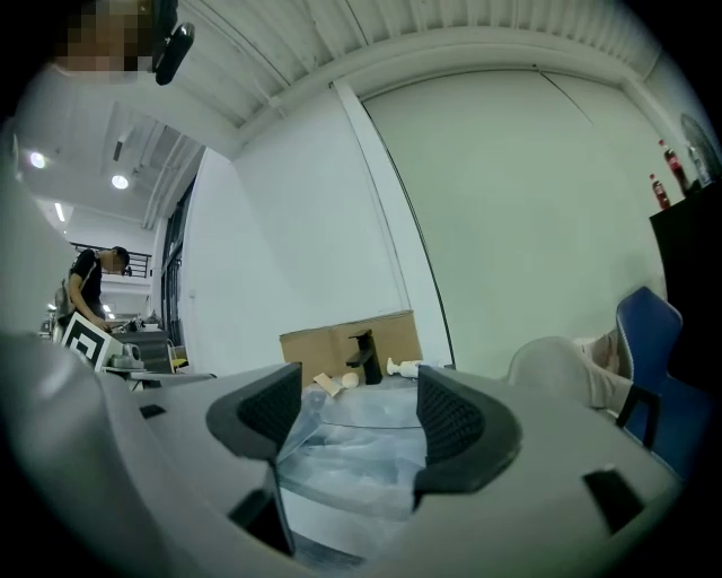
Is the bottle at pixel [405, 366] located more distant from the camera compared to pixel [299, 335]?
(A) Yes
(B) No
(B)
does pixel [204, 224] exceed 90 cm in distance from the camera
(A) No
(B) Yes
(B)
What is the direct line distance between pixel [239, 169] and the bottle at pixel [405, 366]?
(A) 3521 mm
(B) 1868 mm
(B)
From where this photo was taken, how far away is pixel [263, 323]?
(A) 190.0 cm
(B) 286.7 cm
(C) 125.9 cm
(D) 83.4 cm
(D)
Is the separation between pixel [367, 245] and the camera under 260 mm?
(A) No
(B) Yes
(A)
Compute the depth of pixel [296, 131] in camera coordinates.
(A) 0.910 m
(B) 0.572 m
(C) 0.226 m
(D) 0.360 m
(A)
